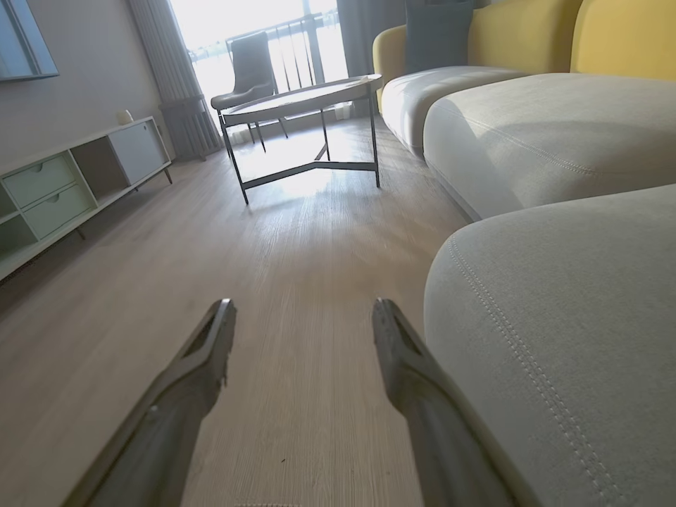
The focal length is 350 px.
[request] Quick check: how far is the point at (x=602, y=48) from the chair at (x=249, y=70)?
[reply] approximately 2.65 m
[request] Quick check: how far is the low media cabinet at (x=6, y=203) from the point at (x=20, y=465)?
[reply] approximately 1.15 m
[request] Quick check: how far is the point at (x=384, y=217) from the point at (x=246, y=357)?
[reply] approximately 0.76 m
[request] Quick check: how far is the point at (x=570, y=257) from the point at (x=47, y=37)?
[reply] approximately 3.08 m
